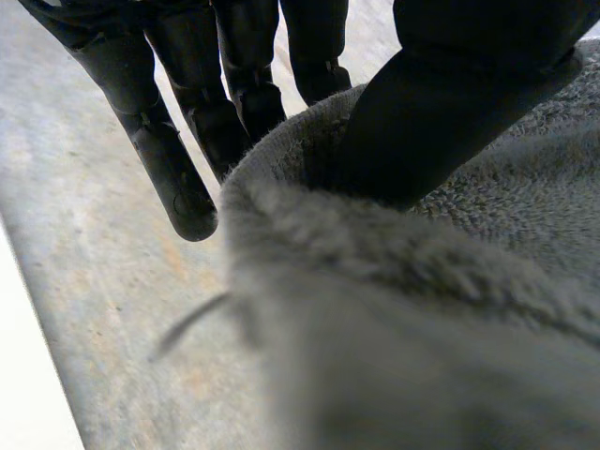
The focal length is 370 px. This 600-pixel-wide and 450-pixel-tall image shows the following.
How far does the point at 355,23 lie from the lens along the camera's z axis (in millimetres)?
710

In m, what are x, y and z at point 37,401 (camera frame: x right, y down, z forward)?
(-0.346, 0.228, 0.478)

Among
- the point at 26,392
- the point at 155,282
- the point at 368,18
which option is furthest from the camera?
the point at 368,18

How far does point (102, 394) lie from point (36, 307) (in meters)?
0.175

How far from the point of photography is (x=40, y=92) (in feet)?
2.243

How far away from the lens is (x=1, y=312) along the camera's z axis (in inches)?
19.79

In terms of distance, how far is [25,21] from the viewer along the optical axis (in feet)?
2.393

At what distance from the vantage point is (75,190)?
62.4 centimetres

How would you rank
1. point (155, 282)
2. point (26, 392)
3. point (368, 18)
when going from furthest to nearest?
point (368, 18)
point (155, 282)
point (26, 392)

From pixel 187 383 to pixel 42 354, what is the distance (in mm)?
213

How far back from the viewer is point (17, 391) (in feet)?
1.513

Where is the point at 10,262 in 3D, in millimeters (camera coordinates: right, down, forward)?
(-452, 54, 568)

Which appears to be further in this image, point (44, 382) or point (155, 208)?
point (155, 208)

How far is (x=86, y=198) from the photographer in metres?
0.619

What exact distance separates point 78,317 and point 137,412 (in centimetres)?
17.1

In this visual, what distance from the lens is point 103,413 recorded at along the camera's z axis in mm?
525

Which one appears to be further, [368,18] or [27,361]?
[368,18]

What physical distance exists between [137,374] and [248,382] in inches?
6.53

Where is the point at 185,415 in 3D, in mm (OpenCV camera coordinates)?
(-165, 268, 522)

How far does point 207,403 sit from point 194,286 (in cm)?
17.1

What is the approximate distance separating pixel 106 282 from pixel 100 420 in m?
0.199

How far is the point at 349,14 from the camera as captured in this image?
71.5 centimetres

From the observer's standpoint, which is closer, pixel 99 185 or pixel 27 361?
pixel 27 361
